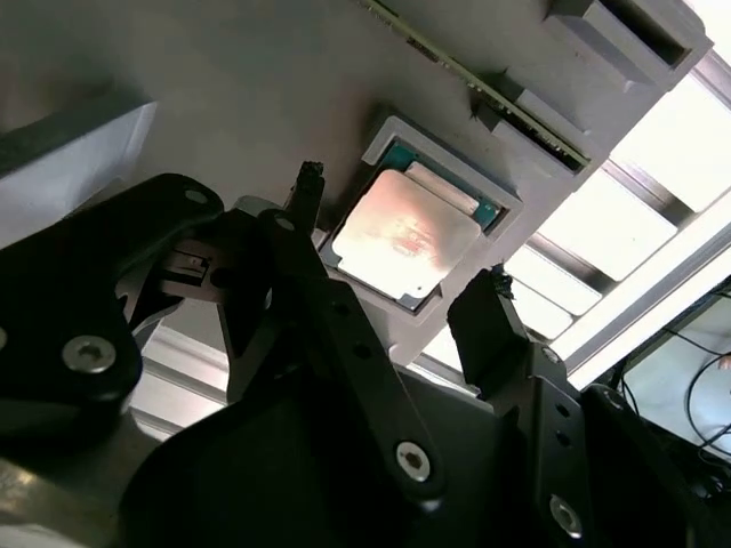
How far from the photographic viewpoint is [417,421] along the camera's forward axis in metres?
0.070

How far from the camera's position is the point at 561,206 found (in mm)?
178

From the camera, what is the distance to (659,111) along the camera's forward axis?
158 millimetres

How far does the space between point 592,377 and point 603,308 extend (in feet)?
0.142

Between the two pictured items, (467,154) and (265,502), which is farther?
(467,154)

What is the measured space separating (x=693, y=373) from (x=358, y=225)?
138.6 cm

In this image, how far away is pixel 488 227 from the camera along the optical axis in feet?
0.542

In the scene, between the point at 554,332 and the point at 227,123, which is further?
the point at 554,332

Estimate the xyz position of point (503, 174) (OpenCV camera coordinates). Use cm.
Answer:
(5.0, -3.5, 16.3)

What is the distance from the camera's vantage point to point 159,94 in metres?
0.151

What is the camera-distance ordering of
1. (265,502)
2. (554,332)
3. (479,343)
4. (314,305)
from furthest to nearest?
(554,332) > (479,343) > (314,305) > (265,502)

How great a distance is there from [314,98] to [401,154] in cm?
3.5

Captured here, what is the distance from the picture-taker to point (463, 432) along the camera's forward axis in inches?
3.19

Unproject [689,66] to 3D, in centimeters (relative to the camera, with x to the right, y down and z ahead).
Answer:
(8.8, -5.6, 12.2)

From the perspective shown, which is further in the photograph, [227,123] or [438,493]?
[227,123]

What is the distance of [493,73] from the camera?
5.71 inches

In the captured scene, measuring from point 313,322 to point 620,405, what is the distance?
7.6 cm

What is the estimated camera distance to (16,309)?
0.061 meters

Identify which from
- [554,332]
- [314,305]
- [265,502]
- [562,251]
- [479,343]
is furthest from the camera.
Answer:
[554,332]

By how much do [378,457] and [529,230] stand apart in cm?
13.7

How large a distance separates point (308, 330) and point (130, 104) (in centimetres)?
11.2

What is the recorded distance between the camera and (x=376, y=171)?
152mm

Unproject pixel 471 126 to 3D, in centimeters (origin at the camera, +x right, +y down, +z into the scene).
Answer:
(3.7, -5.0, 15.4)
